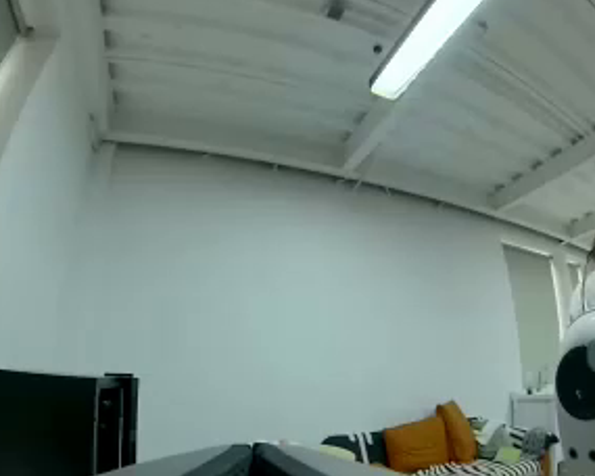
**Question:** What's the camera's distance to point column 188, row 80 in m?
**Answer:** ~2.02m

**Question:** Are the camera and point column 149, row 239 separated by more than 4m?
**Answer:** no

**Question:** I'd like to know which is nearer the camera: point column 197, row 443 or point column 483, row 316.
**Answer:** point column 197, row 443

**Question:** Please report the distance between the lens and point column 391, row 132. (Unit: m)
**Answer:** ~2.61m

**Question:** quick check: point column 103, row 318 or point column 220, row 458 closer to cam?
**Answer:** point column 220, row 458

